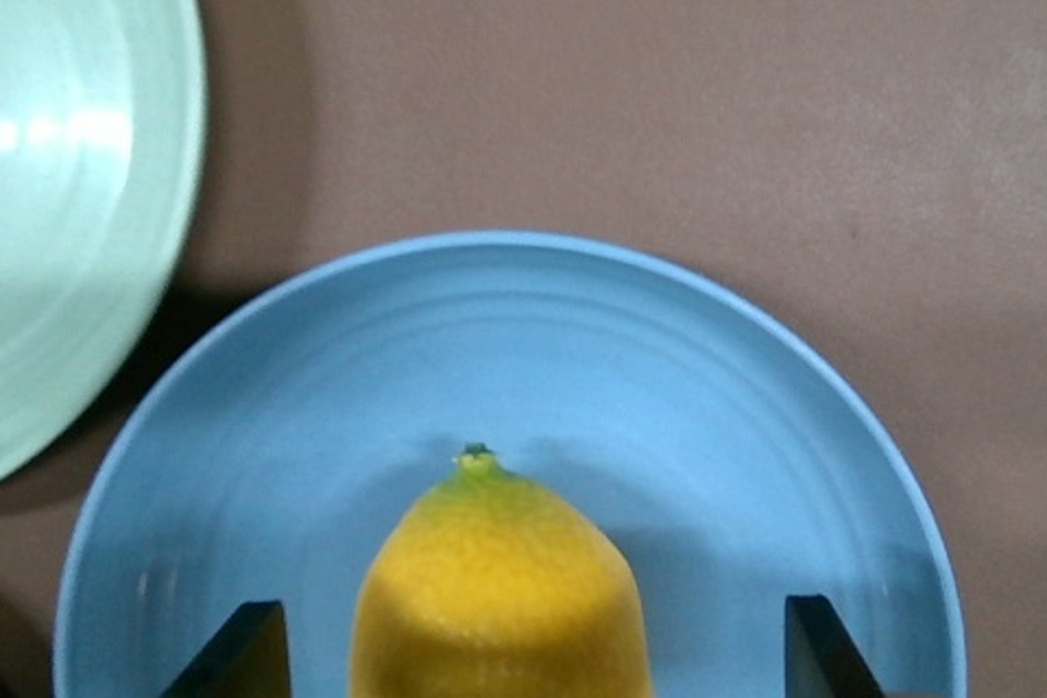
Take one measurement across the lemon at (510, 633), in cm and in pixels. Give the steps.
Physical size ≈ 5.3 cm
Opposite edges: (354, 633), (644, 633)
Size in the image = 644 − 354 = 290 px
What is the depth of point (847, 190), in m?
0.20
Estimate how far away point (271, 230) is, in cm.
20.0
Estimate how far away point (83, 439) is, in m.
0.21
